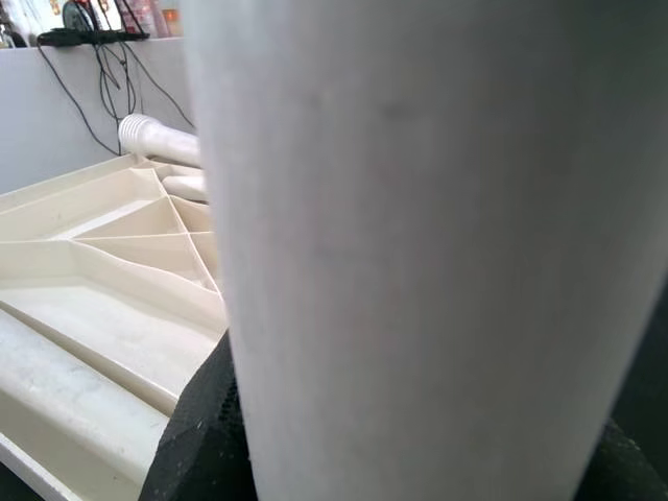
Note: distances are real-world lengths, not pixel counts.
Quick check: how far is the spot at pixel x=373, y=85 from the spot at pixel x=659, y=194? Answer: Approximately 3.5 centimeters.
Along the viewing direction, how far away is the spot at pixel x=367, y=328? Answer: Close to 5.0 centimeters.
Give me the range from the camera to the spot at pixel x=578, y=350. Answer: It's roughly 5.4 centimeters from the lens.
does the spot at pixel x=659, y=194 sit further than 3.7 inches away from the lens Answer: no
